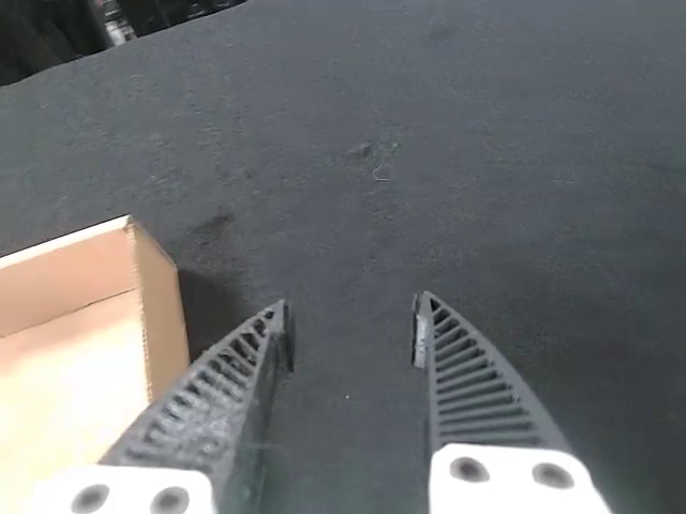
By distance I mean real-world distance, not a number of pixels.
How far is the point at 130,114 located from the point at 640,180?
0.306 metres

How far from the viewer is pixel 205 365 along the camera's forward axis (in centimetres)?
10.5

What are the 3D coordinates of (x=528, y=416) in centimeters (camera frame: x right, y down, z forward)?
(3.5, 3.0, 9.0)

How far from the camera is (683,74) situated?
26.6cm

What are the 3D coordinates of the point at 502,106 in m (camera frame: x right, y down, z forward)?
(0.093, -0.081, 0.276)

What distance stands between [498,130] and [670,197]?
0.088 m

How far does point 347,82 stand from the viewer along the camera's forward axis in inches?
12.02

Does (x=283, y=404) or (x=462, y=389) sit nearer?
(x=462, y=389)

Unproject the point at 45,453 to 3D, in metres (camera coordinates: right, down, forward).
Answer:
(-0.132, 0.092, 0.221)

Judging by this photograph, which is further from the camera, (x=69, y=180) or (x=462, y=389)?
(x=69, y=180)

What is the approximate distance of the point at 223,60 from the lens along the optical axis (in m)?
0.336

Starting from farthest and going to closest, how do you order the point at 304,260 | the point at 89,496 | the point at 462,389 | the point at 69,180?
the point at 69,180
the point at 304,260
the point at 462,389
the point at 89,496

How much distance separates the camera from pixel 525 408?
0.091 meters

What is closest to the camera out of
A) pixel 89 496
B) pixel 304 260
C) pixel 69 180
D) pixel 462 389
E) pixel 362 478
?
pixel 89 496

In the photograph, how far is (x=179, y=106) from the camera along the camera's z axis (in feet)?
1.058

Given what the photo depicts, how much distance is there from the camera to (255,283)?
249mm

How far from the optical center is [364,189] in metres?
0.265

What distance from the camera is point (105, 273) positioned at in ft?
0.781

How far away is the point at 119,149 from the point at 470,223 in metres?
0.224

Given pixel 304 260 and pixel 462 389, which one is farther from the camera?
pixel 304 260

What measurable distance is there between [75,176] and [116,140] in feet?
0.111

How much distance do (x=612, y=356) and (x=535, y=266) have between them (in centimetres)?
4.9

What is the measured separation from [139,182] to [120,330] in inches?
3.82
